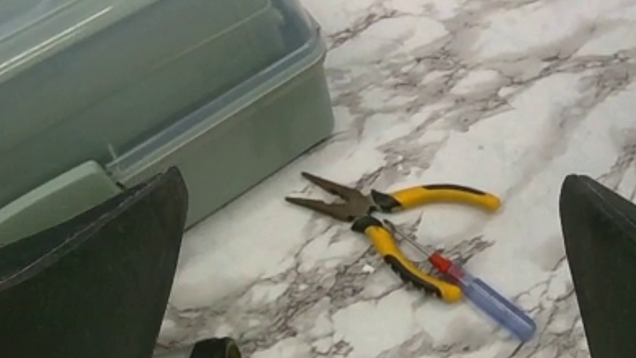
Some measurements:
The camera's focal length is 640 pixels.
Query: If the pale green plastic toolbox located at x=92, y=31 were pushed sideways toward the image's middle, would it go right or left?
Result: Right
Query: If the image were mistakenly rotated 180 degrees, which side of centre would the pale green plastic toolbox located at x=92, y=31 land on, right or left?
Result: Right
